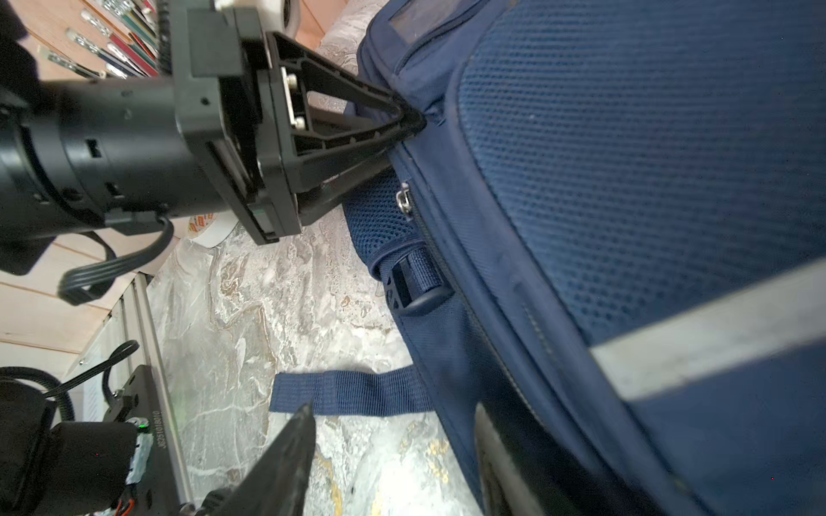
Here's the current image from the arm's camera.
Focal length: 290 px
Operator check: the loose strap seen at <340, 392> left or right of TCP?
Left.
How far does the hand have to reach forward to get level with the loose strap seen at <340, 392>?
6.7 cm.
